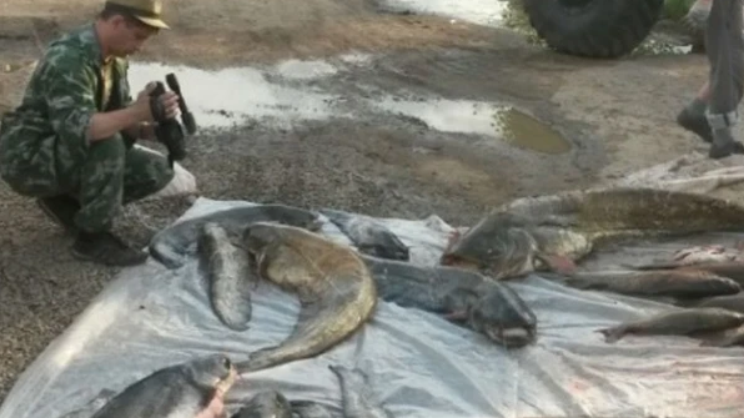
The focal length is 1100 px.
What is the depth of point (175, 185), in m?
6.613
